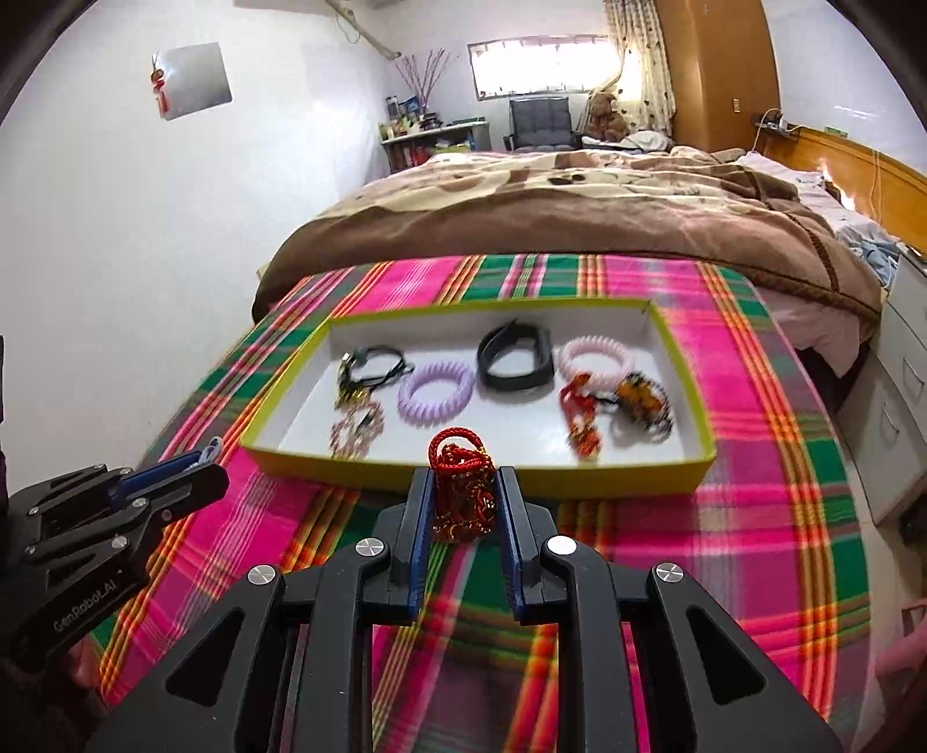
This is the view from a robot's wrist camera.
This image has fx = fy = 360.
(1) In terms of width, is the black wristband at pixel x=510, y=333 larger than 1.4 inches?
Solution: Yep
(2) Does the tray at pixel x=522, y=427 lie farther from the camera than the plaid cloth at pixel x=491, y=688, or closer to it?
Solution: farther
(3) Quick one: in the image, is the black wristband down or up from the plaid cloth at pixel x=491, y=688?
Solution: up
